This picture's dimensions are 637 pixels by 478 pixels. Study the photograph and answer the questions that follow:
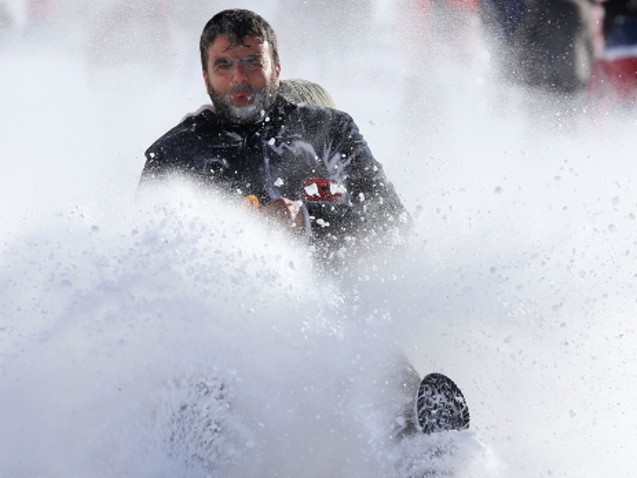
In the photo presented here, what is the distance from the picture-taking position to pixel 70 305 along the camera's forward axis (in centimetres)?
490

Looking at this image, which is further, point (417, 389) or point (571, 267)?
point (571, 267)

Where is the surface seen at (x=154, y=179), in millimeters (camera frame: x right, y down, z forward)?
(-482, -174, 5937)

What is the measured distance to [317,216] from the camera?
5.44 metres

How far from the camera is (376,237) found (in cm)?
560

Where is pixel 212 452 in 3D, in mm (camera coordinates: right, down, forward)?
(-226, 454, 4303)

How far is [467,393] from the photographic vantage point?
5.37 meters

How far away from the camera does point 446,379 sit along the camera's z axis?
462cm

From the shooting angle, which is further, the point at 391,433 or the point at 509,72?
the point at 509,72

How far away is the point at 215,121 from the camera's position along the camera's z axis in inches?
240

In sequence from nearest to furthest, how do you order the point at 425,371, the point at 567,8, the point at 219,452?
1. the point at 219,452
2. the point at 425,371
3. the point at 567,8

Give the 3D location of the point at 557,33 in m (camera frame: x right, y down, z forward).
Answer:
(1.46, -1.25, 12.37)

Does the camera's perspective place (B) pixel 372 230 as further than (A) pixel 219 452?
Yes

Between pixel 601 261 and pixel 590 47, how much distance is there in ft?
22.7

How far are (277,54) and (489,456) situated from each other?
2132mm

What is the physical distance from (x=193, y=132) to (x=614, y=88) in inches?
289

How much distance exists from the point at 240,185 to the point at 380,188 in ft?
1.36

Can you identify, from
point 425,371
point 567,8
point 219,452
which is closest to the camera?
point 219,452

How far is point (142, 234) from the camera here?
197 inches

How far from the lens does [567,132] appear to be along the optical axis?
1251 cm

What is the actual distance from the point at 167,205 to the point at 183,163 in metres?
0.77

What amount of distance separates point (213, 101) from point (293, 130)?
30 cm

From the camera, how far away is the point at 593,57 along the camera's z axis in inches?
512
